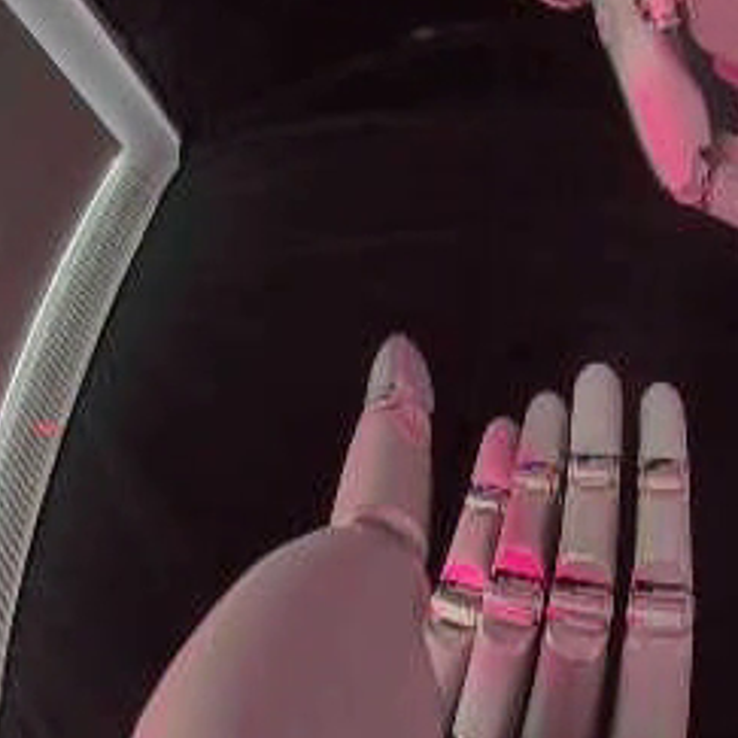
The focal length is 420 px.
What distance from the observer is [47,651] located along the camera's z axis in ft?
2.997

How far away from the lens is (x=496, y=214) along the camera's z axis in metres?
0.874

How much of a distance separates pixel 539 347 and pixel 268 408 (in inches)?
22.40

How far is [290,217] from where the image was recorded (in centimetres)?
117.3

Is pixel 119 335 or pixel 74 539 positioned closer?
pixel 74 539

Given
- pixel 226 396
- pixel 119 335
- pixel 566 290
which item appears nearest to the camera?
pixel 566 290

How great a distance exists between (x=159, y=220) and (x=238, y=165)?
433 millimetres

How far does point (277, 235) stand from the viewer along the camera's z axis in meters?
1.160

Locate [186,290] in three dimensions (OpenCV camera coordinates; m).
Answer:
(-0.583, -0.225, 1.267)

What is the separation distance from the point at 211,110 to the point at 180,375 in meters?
1.140

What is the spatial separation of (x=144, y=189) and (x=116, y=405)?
0.916 meters

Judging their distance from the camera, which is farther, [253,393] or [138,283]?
[138,283]

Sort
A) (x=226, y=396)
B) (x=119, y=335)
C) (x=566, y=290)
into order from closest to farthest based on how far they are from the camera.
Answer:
(x=566, y=290) < (x=226, y=396) < (x=119, y=335)

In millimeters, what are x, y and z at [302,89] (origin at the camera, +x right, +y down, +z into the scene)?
(-236, -834, 1421)

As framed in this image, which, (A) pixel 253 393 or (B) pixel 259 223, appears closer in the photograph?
(A) pixel 253 393

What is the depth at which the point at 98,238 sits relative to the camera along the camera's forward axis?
5.074 ft

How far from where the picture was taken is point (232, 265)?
3.935ft

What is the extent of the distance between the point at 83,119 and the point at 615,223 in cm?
196.2

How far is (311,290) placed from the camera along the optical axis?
0.999 metres

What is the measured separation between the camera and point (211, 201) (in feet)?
4.770

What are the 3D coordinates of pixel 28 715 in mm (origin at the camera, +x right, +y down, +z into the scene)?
(-1151, 825, 845)

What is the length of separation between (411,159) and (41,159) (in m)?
1.486

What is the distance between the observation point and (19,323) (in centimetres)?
133.8
